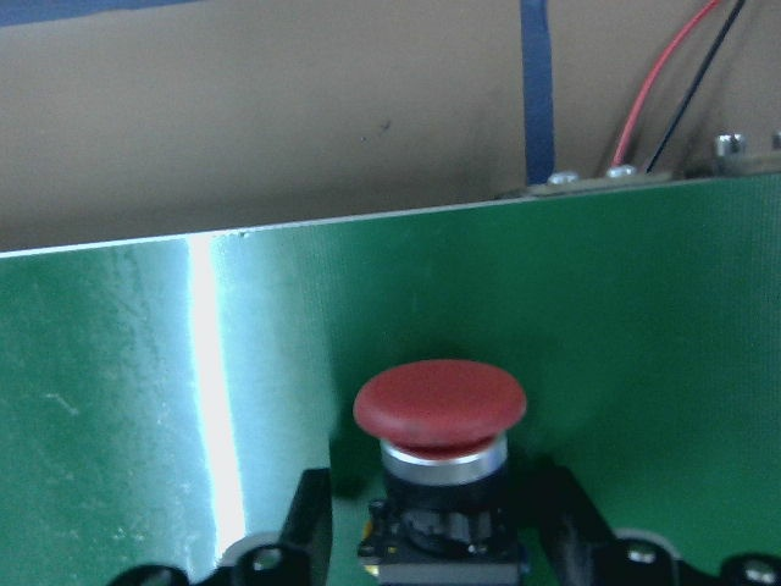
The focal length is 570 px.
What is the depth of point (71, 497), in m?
0.170
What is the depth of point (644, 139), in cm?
20.3
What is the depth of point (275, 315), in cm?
15.5
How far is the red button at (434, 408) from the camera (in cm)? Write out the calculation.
Physical span ≈ 4.1 cm
Endpoints: (354, 408), (525, 408)
Span in the image = 525 - 354 = 171 px
Distance from the camera = focal length * physical span / span in the image = 570 * 4.1 / 171 = 13.7 cm
